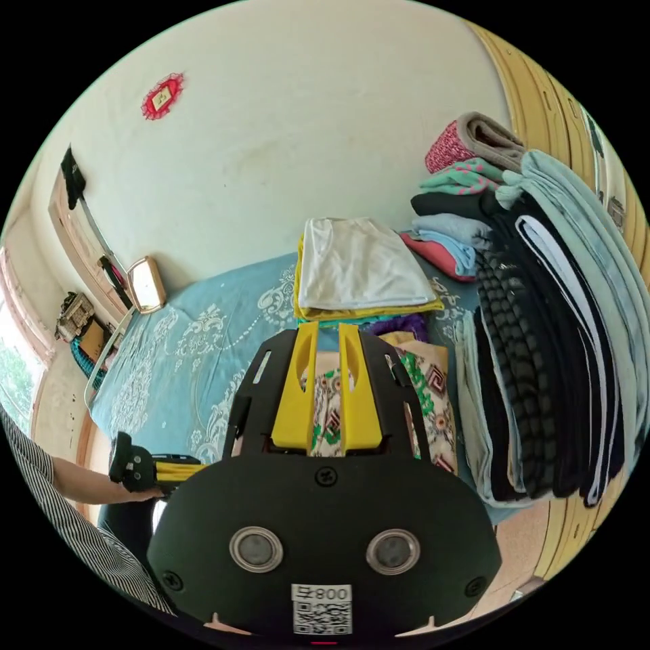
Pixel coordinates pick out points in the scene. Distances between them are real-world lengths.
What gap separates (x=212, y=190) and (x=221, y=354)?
800 millimetres

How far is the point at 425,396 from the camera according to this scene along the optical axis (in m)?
0.27

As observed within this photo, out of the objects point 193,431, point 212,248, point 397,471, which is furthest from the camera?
point 212,248

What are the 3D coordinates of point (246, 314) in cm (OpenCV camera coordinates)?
(-32.3, -6.8, 71.2)

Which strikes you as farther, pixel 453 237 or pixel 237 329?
pixel 237 329

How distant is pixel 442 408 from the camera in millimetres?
254

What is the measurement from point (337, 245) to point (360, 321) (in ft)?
0.73

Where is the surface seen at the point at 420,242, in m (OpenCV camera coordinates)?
(0.365, -0.352, 0.648)

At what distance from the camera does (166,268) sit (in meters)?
1.00

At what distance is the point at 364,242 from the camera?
1.723 ft

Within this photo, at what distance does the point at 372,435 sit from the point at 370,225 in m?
0.70

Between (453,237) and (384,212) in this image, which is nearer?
(453,237)

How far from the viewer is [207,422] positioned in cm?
44.4

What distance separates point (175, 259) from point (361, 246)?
3.976 ft

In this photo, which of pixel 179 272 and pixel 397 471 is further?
pixel 179 272

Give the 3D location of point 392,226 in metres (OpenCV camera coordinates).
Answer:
(0.317, -0.513, 0.816)

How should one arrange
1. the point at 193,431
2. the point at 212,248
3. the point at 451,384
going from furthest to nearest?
the point at 212,248 > the point at 193,431 > the point at 451,384

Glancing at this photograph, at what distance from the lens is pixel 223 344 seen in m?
0.64

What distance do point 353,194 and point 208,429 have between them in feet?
3.41

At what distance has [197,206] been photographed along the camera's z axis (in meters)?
0.73

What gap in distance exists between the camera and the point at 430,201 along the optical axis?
562 mm

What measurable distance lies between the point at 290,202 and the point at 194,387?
86.9 centimetres

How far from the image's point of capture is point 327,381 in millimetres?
347
